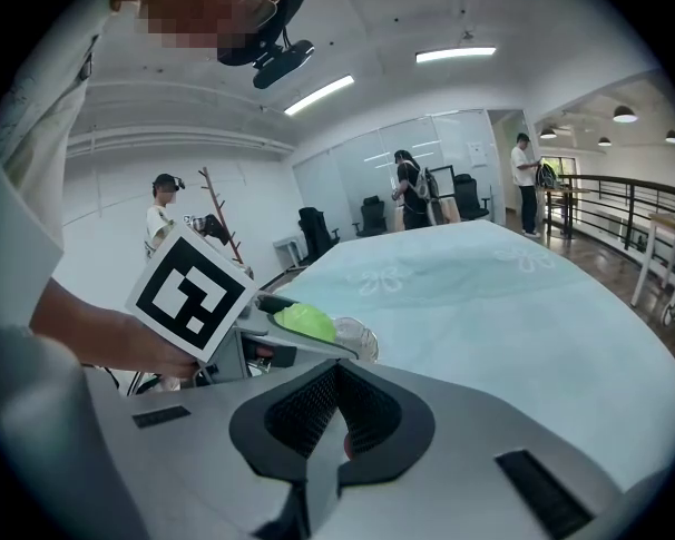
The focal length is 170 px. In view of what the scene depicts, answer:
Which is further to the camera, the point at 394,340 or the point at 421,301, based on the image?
the point at 421,301

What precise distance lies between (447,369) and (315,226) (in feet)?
8.66

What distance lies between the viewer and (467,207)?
7.801 feet

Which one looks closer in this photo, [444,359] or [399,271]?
[444,359]

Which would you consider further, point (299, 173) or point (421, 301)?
point (299, 173)

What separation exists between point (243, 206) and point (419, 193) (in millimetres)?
2799

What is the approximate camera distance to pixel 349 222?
3.62m

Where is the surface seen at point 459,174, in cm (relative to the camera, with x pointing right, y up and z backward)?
(221.2, 177.9, -243.6)

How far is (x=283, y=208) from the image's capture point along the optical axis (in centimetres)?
348.2

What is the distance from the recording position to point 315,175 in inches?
136.13

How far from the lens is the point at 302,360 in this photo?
0.14 m

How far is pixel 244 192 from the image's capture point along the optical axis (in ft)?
8.87

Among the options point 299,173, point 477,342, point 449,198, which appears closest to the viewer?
point 477,342

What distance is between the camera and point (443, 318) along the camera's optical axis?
0.728 feet

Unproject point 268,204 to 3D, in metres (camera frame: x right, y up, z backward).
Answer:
(-1.383, 1.330, -3.167)

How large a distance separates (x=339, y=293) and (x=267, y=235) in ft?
10.29

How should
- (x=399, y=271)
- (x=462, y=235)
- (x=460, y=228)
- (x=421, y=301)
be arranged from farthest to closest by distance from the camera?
(x=460, y=228)
(x=462, y=235)
(x=399, y=271)
(x=421, y=301)

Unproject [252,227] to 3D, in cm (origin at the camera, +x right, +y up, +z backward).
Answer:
(-154.2, 77.1, -284.0)

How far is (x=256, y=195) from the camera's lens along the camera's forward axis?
2926 millimetres

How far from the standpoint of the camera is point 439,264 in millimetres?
384

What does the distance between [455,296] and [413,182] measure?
202.8 centimetres

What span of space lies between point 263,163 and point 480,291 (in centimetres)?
402.1

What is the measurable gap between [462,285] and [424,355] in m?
0.18
